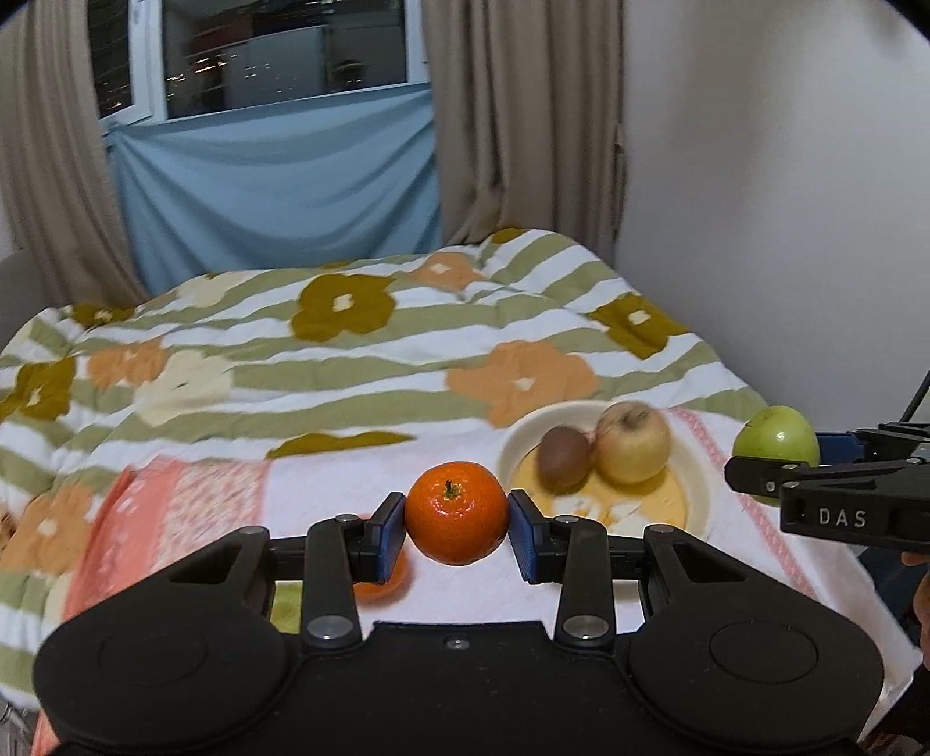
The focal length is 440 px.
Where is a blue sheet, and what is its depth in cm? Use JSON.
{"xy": [334, 177], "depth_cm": 129.9}
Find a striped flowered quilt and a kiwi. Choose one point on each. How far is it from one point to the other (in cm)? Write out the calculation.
Striped flowered quilt: at (392, 350), depth ≈ 87.5 cm
Kiwi: at (567, 452), depth ≈ 36.6 cm
Offset across the image ≈ 27.4 cm
Depth offset = 87.5 - 36.6 = 50.9 cm
Distance = √(offset across the image² + depth offset²) = √(27.4² + 50.9²) = 57.8 cm
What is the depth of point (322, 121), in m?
1.171
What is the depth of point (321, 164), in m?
1.258
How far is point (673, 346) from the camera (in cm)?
83.6
